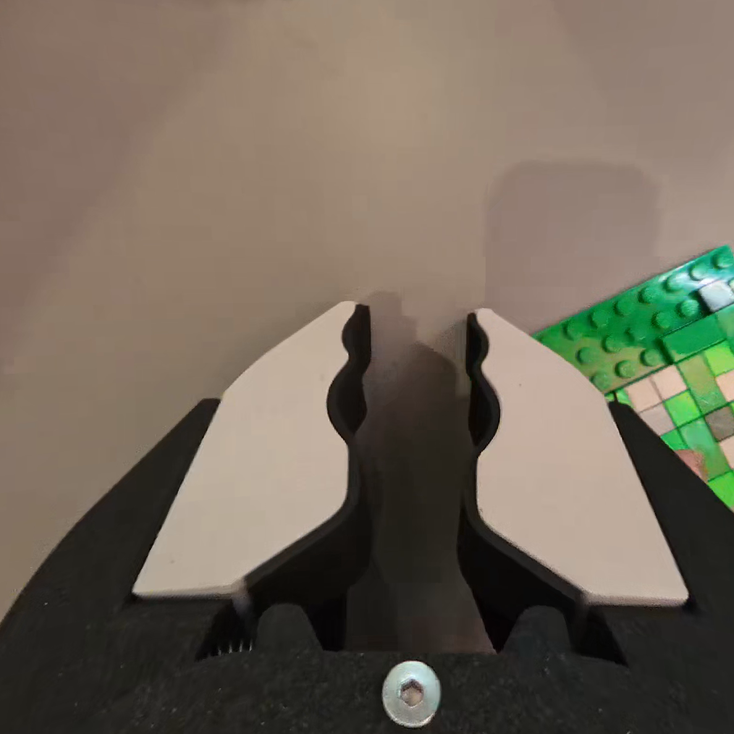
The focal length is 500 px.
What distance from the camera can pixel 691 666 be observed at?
53mm

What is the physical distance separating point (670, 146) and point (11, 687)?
186mm

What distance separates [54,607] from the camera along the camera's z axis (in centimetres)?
6.5

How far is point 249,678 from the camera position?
5.3cm

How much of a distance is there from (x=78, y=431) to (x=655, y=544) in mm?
152

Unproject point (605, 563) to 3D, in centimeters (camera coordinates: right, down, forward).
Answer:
(3.2, 2.6, 6.4)

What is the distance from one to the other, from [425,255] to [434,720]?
0.121 meters

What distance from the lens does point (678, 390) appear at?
13.0 cm

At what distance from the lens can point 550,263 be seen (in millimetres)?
143

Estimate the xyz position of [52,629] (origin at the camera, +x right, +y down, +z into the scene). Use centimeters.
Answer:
(-3.6, 3.0, 6.3)

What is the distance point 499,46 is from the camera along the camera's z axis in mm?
151

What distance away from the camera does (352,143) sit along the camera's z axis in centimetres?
15.4

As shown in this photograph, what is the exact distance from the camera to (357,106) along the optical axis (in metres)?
0.154

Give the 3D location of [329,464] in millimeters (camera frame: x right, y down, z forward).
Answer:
(-5, 15, 81)

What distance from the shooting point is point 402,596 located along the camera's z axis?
0.140 meters

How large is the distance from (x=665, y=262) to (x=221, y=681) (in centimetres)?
14.9

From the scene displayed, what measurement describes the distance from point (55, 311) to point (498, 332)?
13.2 cm
